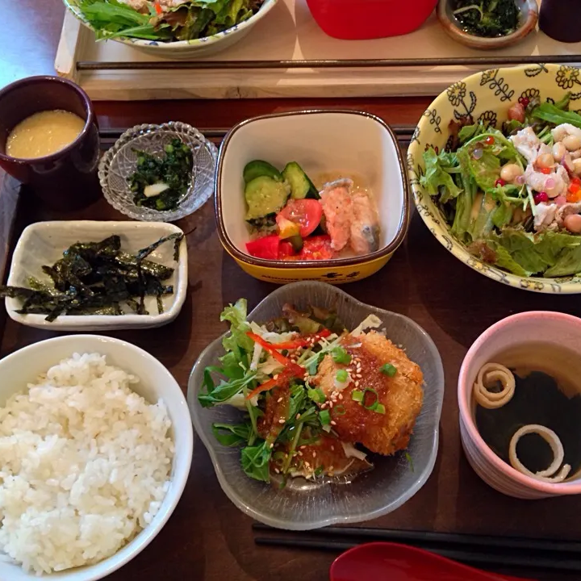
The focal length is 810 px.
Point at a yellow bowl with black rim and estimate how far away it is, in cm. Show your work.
Pixel: (316, 159)
Endpoints: (215, 191), (405, 177)
Span in pixels = √((405 - 215)² + (191 - 177)²) = 191 px
Real span ≈ 11.4 cm
Distance from the camera = focal length · real span / span in pixels = 810 · 11.4 / 191 = 48.3 cm
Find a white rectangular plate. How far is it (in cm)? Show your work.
Pixel: (74, 231)
Endpoints: (11, 265), (187, 275)
Span in pixels = √((187 - 11)² + (275 - 265)²) = 176 px
Real span ≈ 10.2 cm
Distance from the camera = focal length · real span / span in pixels = 810 · 10.2 / 176 = 46.9 cm
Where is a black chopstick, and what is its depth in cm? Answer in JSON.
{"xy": [507, 542], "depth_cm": 40.0}
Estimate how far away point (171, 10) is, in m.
0.528
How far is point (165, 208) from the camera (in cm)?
49.2
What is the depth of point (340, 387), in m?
0.397
